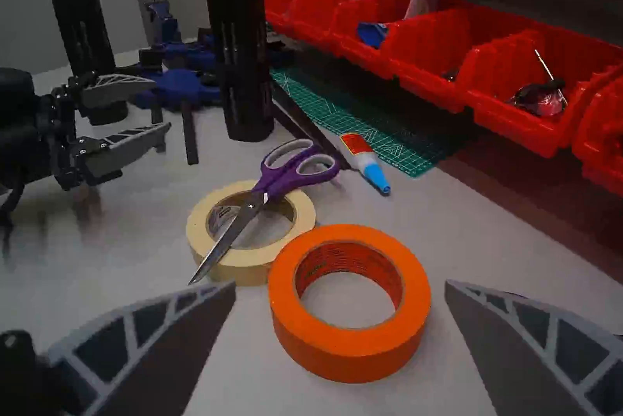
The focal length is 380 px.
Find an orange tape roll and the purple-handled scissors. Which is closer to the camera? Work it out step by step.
Orange tape roll: at (338, 354), depth ≈ 22.3 cm
Purple-handled scissors: at (297, 163), depth ≈ 38.7 cm
Comparison: 22.3 < 38.7
Closer: orange tape roll
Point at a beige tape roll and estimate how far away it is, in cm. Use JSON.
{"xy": [245, 266], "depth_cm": 29.3}
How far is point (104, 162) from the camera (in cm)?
31.8
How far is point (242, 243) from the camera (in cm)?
34.4
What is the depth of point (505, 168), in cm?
45.0
